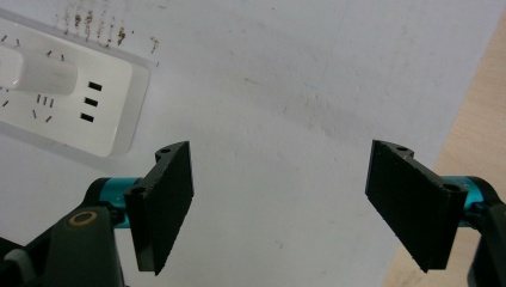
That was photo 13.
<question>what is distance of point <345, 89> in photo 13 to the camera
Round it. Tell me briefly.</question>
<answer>It's roughly 23 centimetres from the lens.</answer>
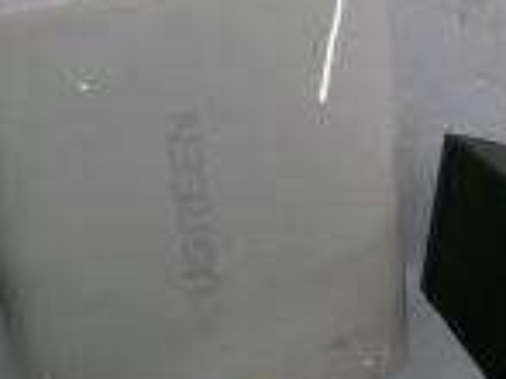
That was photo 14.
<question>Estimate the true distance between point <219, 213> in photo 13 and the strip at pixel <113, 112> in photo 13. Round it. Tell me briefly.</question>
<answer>Just about 13 centimetres.</answer>
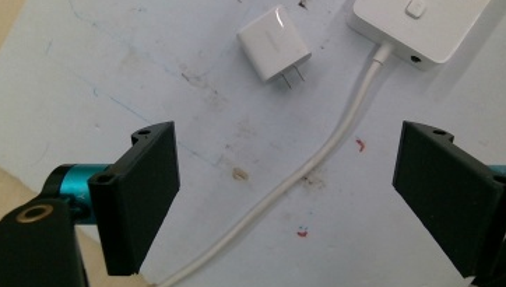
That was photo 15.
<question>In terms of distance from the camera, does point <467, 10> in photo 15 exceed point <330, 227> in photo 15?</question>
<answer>No</answer>
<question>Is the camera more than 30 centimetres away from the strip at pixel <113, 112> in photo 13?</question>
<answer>No</answer>
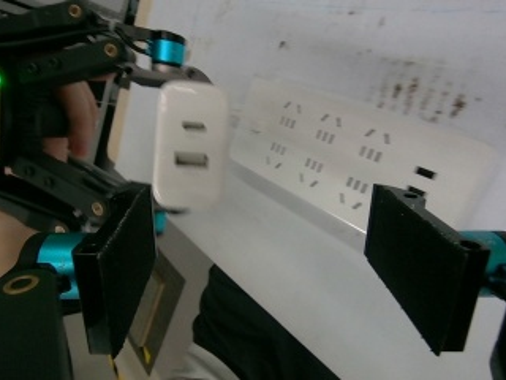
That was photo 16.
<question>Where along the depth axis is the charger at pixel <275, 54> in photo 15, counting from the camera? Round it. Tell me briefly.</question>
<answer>25 centimetres.</answer>
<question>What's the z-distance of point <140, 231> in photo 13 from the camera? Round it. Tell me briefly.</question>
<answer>Its depth is about 7 centimetres.</answer>
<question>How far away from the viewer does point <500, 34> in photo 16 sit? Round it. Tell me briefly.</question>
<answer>Looks like 24 centimetres.</answer>
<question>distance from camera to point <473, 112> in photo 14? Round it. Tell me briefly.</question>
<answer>Estimated at 11 centimetres.</answer>
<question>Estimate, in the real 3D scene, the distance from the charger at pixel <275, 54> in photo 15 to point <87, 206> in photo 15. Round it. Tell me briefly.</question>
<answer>About 20 centimetres apart.</answer>
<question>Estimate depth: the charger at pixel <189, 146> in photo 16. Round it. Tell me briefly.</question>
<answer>Roughly 15 centimetres.</answer>
